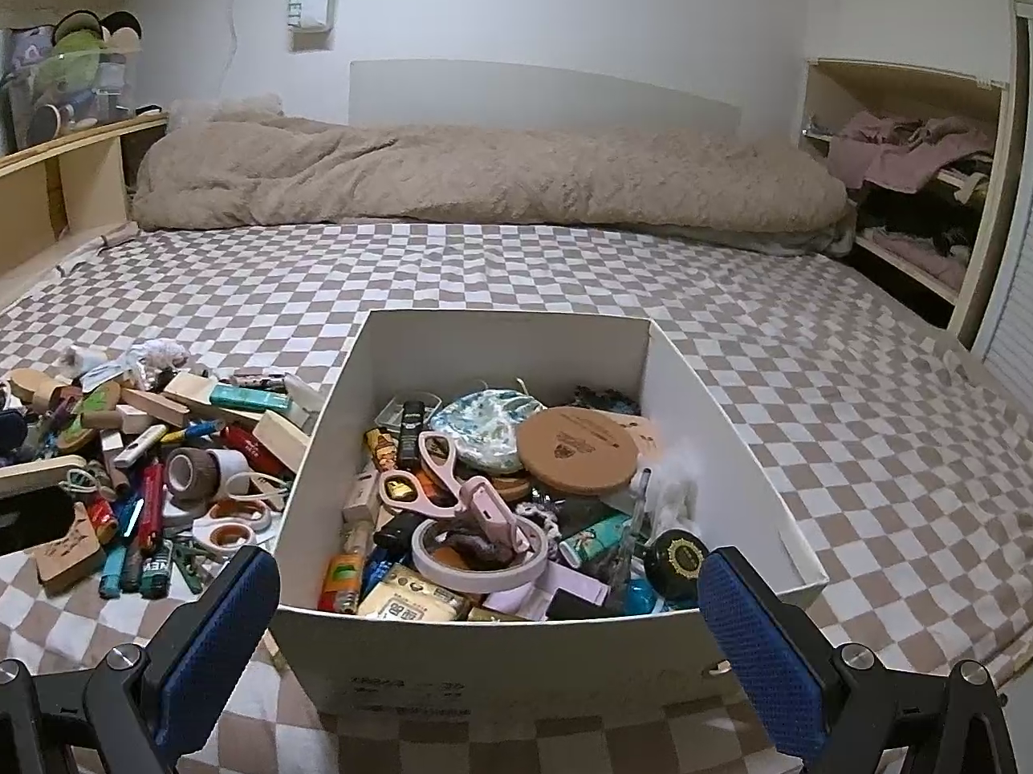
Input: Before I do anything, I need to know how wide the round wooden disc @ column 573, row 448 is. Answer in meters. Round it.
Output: Roughly 0.09 m
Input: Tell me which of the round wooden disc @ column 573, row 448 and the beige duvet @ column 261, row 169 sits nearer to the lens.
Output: The round wooden disc
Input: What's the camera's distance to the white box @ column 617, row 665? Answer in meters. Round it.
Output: Roughly 0.20 m
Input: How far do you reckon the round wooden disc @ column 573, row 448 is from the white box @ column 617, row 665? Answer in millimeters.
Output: Roughly 195 mm
